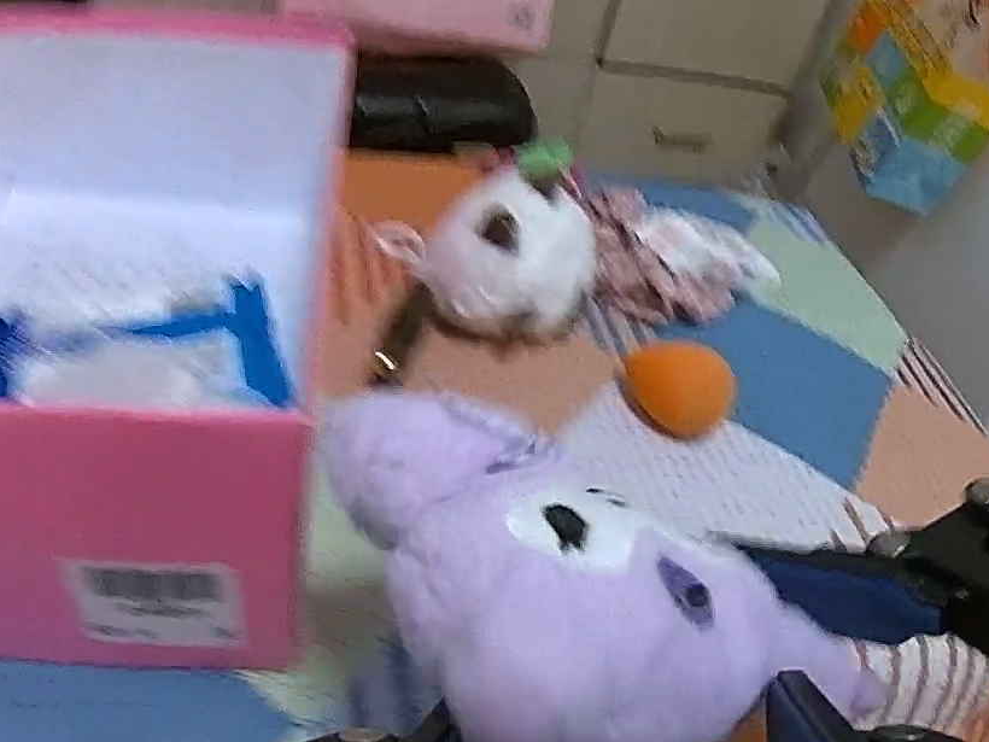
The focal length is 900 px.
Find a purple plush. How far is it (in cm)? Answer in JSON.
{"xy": [580, 609], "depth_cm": 13.5}
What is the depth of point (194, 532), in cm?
21.0
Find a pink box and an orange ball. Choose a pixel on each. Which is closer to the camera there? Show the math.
Pink box: pixel (1, 513), depth ≈ 18.7 cm
Orange ball: pixel (683, 392), depth ≈ 38.9 cm
Depths: 18.7 < 38.9
Closer to the camera: pink box
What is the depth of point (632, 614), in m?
0.14
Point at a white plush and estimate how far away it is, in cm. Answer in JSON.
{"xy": [514, 253], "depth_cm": 37.8}
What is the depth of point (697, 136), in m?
1.34
